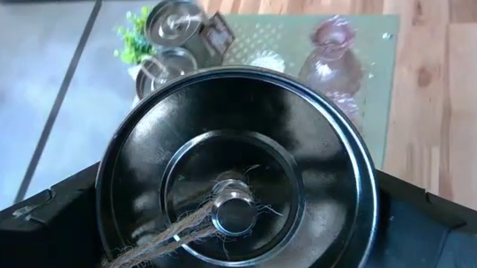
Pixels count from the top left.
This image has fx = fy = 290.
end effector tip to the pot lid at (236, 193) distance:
3.5 centimetres
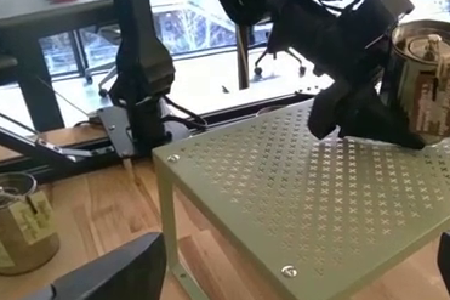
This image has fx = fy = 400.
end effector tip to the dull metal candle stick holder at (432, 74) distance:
27.1 centimetres
